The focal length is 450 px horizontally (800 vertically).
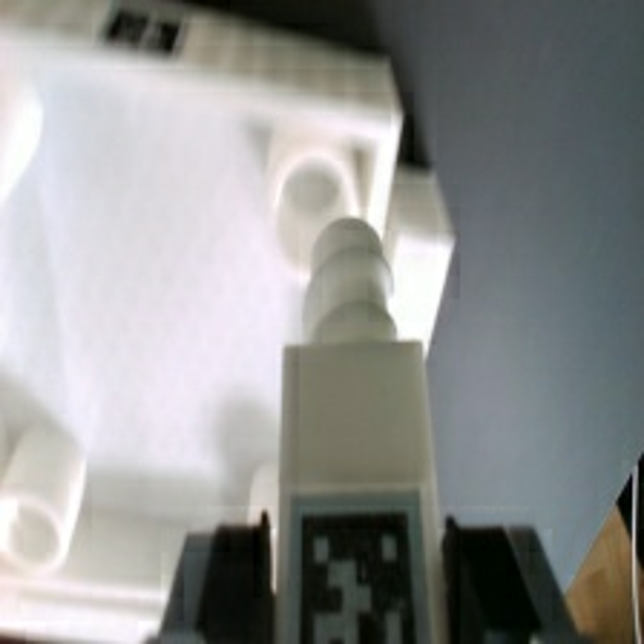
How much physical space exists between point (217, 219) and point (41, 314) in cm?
7.9

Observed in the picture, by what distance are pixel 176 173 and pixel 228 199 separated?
0.065ft

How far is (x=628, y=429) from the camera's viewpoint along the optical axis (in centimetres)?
25.1

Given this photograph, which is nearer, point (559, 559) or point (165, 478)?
point (165, 478)

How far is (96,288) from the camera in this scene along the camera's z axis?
0.618 feet

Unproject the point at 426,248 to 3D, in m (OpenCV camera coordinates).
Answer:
(0.038, -0.014, 0.171)

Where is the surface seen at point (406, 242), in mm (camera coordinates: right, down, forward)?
(30, -16, 169)

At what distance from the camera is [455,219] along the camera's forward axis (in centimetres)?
19.6

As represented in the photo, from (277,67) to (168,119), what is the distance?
0.043m

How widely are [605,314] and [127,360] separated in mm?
223

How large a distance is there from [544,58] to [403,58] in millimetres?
54

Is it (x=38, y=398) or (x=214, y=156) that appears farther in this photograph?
(x=38, y=398)

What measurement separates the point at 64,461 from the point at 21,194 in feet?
0.251

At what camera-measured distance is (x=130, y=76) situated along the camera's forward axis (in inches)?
5.70

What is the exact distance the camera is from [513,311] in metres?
0.214

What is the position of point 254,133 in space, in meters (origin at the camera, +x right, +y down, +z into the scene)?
(-0.027, -0.039, 0.170)

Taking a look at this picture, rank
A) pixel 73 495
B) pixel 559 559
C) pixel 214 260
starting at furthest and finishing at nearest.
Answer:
pixel 559 559 > pixel 73 495 > pixel 214 260

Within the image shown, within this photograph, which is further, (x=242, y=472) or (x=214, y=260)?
(x=242, y=472)

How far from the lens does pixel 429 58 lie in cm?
17.1

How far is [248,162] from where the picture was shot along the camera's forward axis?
174 millimetres

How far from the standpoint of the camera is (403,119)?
180 millimetres

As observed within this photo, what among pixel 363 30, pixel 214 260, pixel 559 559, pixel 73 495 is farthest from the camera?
pixel 559 559

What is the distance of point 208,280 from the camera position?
0.190 meters
